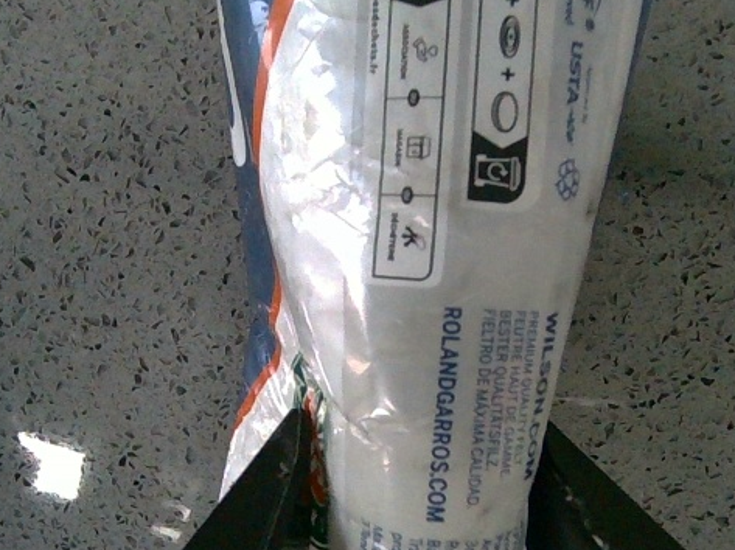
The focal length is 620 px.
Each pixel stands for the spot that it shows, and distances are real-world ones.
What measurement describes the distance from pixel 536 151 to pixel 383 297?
0.87 inches

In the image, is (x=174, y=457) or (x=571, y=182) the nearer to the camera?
(x=571, y=182)

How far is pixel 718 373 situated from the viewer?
0.138 metres

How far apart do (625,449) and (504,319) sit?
0.093 m

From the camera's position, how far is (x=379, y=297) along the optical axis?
0.068m

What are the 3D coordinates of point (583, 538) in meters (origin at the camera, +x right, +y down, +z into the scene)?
(0.024, 0.029, 0.068)

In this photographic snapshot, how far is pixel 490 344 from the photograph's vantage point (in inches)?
2.66

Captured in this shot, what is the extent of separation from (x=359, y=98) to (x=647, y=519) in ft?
0.189

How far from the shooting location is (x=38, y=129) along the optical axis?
0.147 m

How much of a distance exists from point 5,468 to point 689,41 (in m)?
0.191

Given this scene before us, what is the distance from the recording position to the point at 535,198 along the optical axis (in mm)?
66

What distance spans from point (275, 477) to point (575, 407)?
8.9cm

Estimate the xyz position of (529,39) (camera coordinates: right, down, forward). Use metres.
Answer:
(0.016, -0.024, 0.064)

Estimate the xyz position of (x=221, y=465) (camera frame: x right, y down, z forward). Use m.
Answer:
(-0.036, 0.047, 0.150)

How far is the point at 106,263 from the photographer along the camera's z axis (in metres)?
0.148

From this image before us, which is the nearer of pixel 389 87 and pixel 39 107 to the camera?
pixel 389 87

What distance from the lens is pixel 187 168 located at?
144mm

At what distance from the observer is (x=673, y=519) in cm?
14.2

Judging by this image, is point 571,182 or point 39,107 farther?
point 39,107

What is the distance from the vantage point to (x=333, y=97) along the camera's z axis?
0.068 m
